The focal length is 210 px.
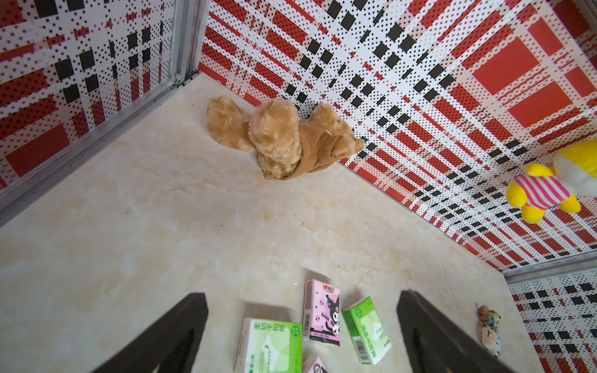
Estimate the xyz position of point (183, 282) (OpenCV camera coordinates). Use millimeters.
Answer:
(-144, 114, 257)

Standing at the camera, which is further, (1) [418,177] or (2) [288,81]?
(1) [418,177]

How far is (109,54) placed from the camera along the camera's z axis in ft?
0.974

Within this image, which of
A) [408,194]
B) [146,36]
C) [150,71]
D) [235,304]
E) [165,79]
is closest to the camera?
[235,304]

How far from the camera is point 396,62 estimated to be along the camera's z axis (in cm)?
41.3

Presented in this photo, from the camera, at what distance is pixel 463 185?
582 millimetres

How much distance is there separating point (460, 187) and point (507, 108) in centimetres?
22.7

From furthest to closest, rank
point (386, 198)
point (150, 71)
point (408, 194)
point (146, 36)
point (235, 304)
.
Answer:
point (408, 194) > point (386, 198) > point (150, 71) > point (146, 36) > point (235, 304)

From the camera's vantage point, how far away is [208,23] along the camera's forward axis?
16.72 inches

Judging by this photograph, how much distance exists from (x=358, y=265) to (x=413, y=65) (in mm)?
385

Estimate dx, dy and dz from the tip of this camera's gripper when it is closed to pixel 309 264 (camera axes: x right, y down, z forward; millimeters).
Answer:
(16, 80, 265)

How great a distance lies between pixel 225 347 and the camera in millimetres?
248

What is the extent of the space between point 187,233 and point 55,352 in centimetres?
14.2

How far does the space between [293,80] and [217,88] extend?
0.169 m

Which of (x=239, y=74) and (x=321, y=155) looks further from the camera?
(x=239, y=74)

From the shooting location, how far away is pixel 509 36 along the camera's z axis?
0.353m

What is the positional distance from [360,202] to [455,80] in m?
0.303

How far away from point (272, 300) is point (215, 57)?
47.8 cm

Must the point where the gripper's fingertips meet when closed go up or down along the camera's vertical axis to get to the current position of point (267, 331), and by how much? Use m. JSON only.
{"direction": "down", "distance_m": 0.117}

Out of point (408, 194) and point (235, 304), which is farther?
point (408, 194)

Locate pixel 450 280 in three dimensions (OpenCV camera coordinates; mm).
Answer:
(398, 242, 555)

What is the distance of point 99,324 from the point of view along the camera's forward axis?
0.677ft

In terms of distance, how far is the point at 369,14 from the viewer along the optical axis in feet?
1.210

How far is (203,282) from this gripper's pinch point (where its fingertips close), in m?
0.224

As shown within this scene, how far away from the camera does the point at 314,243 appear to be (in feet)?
1.274

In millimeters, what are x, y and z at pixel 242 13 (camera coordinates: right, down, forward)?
(-112, -307, 403)

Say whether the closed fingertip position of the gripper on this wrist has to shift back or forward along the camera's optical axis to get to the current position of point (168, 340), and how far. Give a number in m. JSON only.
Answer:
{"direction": "back", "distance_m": 0.022}
